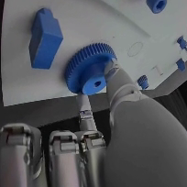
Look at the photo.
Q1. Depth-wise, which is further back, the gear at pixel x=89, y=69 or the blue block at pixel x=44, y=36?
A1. The gear.

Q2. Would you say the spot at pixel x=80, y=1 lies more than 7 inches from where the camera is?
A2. Nope.

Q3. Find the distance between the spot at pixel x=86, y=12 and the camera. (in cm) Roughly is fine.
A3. 9 centimeters.

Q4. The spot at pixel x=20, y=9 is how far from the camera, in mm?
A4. 66 millimeters.

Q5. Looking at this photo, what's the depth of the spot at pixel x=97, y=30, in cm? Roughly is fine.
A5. 11 centimeters.

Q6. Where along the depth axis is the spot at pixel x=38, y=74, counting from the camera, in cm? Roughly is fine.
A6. 12 centimeters.

